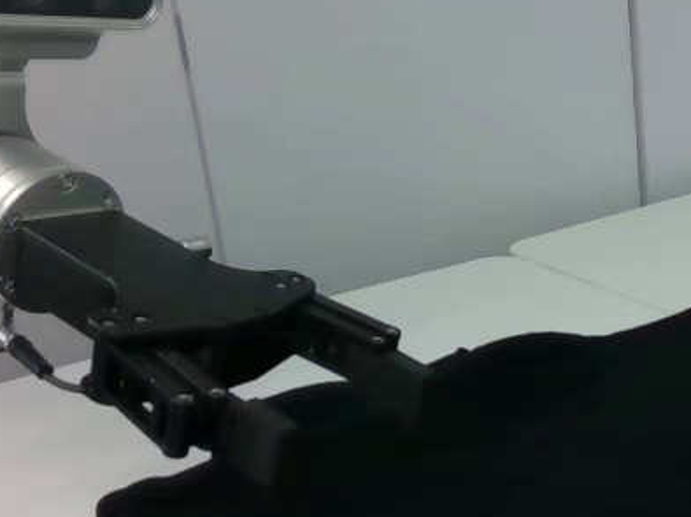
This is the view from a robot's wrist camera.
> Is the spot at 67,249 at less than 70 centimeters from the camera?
yes
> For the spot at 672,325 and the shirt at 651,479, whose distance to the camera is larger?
the spot at 672,325
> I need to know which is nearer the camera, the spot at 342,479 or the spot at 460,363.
the spot at 342,479
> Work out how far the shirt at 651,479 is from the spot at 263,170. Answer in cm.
51.3 centimeters
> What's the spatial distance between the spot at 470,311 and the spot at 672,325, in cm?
16.9 centimeters
